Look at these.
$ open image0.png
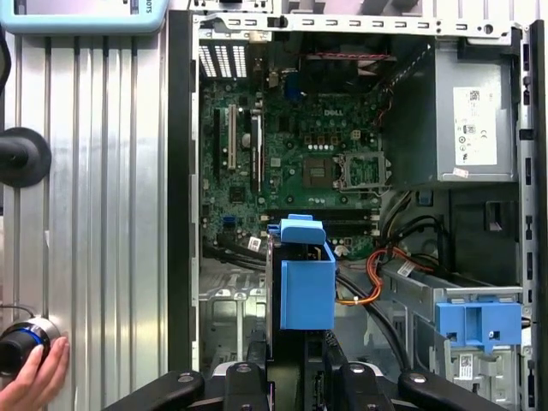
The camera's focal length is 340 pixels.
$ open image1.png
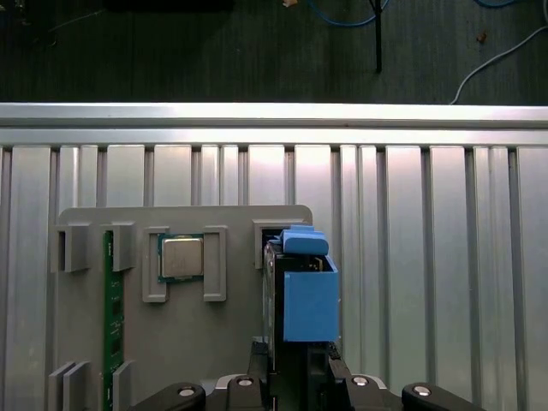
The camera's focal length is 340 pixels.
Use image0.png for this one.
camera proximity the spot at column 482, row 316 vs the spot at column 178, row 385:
the spot at column 178, row 385
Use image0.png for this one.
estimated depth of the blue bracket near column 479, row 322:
32.0 centimeters
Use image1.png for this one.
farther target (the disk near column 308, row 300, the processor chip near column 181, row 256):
the processor chip
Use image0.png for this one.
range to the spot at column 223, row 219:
45.2 centimeters
